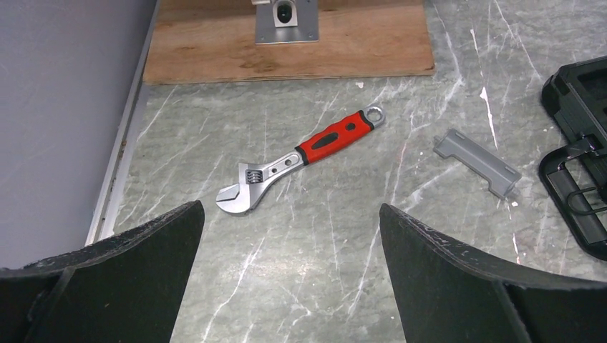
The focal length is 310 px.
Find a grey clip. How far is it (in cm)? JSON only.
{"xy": [456, 146], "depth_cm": 40.7}
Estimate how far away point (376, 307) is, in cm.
34.9
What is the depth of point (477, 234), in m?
0.371
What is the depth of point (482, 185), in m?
0.393
